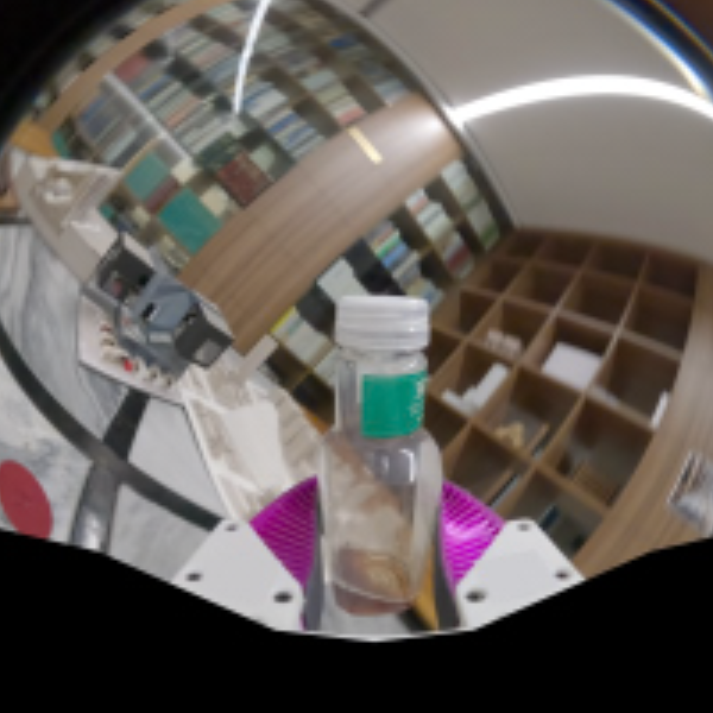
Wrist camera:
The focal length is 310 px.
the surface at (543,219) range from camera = 247.3 centimeters
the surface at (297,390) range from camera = 283.2 centimeters
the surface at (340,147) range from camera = 196.0 centimeters
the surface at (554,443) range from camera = 135.3 centimeters
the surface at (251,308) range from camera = 208.8 centimeters
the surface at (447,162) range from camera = 234.5 centimeters
